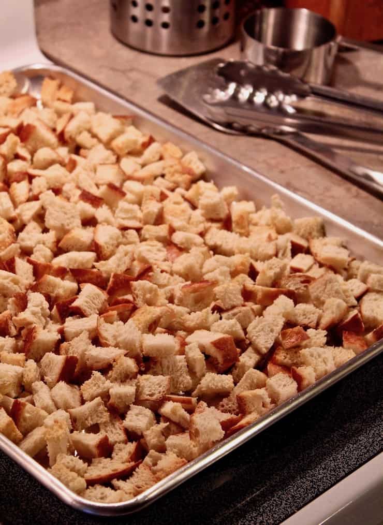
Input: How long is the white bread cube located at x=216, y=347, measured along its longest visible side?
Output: 2.9 centimetres
